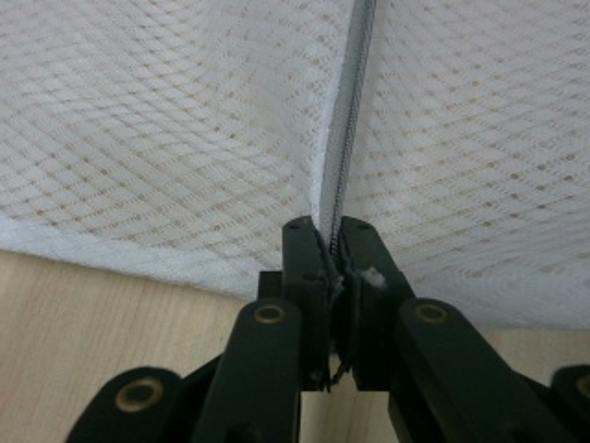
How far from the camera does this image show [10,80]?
0.16m

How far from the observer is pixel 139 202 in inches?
5.31

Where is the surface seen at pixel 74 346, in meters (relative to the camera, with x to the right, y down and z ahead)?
(-0.068, 0.038, 0.122)

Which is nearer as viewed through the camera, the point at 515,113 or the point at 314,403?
the point at 314,403

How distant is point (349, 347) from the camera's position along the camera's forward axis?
0.267ft

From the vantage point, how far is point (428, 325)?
6.5 centimetres

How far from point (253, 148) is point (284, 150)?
1.1 centimetres

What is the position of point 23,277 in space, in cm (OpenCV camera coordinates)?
(-8.9, 1.9, 13.0)

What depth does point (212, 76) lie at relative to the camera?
0.15 m

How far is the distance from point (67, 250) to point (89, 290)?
16 millimetres

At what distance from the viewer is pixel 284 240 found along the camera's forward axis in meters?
0.09

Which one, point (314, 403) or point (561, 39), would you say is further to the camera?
point (561, 39)

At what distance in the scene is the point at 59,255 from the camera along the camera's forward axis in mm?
130

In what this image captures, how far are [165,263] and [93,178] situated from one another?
0.04 metres

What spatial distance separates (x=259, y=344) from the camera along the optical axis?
61mm

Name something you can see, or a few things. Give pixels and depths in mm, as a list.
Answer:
- closed teeth (345, 139): 133 mm

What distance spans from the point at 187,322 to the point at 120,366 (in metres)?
0.02

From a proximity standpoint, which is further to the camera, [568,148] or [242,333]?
[568,148]
